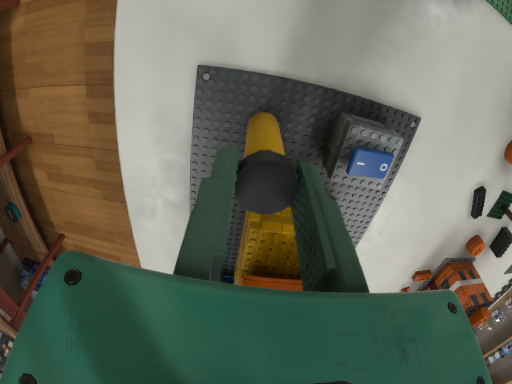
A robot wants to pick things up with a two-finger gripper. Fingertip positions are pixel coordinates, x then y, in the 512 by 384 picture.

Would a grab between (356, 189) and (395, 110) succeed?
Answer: Yes

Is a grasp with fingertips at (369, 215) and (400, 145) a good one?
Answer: No

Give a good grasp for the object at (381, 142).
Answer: [[345, 189], [370, 100]]

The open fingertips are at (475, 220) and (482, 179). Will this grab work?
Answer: Yes

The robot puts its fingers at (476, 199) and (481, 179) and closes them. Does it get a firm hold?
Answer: No

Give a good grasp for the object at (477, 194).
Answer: [[466, 207], [486, 197]]

